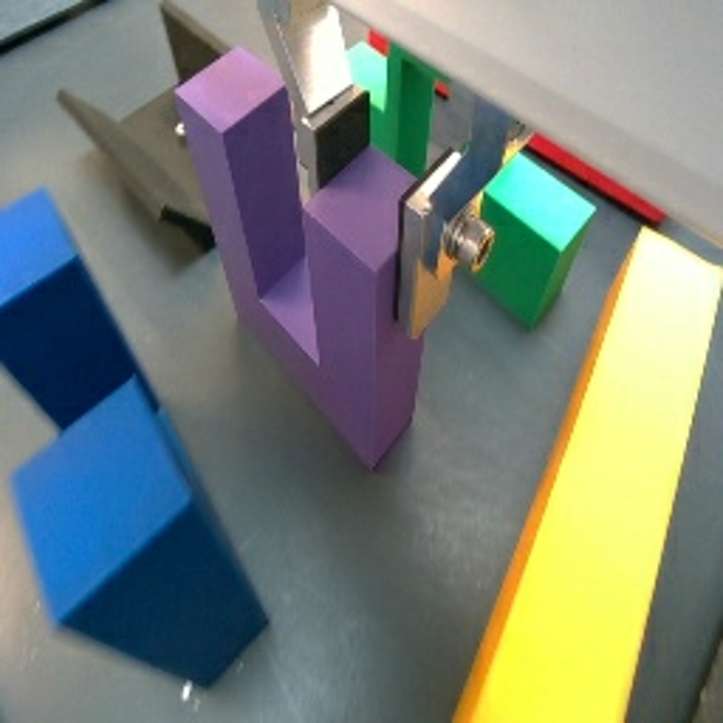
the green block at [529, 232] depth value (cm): 20.5
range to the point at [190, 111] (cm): 17.0
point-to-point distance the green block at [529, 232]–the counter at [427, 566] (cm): 12.2
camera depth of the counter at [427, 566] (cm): 18.3
